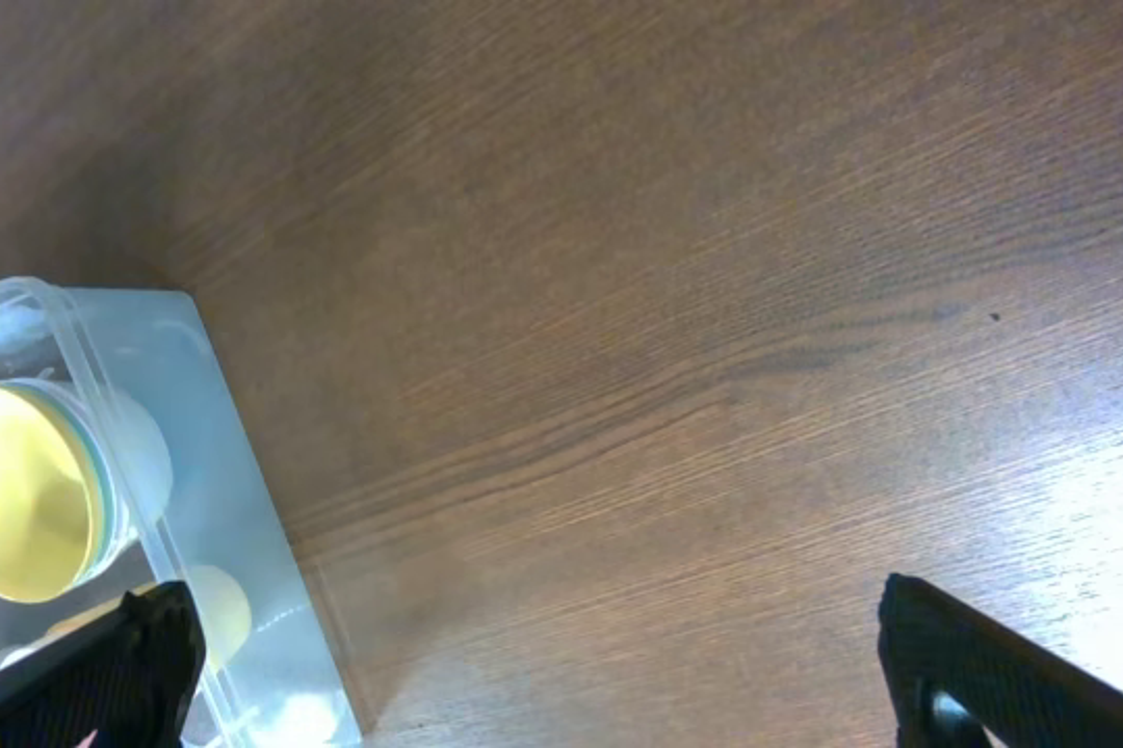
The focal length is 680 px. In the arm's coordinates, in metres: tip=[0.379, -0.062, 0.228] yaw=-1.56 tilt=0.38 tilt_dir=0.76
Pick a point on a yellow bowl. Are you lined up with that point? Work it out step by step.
Yellow bowl: pixel (5, 470)
Where the gripper would land: (658, 373)
Offset right in the picture ≈ -0.335 m
Offset up in the picture ≈ -0.058 m
Picture right, in the arm's axes = (cos(yaw), sin(yaw)) = (cos(-1.56), sin(-1.56)) = (0.011, -1.000)
Picture up, in the arm's axes = (-sin(yaw), cos(yaw)) = (1.000, 0.011)
Move = offset right × picture right + offset up × picture up = -0.335 × (0.011, -1.000) + (-0.058) × (1.000, 0.011) = (-0.062, 0.334) m
New position = tip + move = (0.379, -0.062) + (-0.062, 0.334) = (0.317, 0.272) m
Length of the move = √((-0.062)² + 0.334²) = 0.340 m
Lined up (within 0.02 m)? 0.340 ≥ 0.02, so no
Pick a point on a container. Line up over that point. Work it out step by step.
Container: pixel (98, 350)
Where the gripper would land: (658, 373)
Offset right in the picture ≈ -0.243 m
Offset up in the picture ≈ 0.012 m
Picture right, in the arm's axes = (cos(yaw), sin(yaw)) = (cos(-1.56), sin(-1.56)) = (0.011, -1.000)
Picture up, in the arm's axes = (-sin(yaw), cos(yaw)) = (1.000, 0.011)
Move = offset right × picture right + offset up × picture up = -0.243 × (0.011, -1.000) + 0.012 × (1.000, 0.011) = (0.009, 0.243) m
New position = tip + move = (0.379, -0.062) + (0.009, 0.243) = (0.388, 0.181) m
Length of the move = √(0.009² + 0.243²) = 0.243 m
Lined up already (within 0.02 m)? 0.243 ≥ 0.02, so no
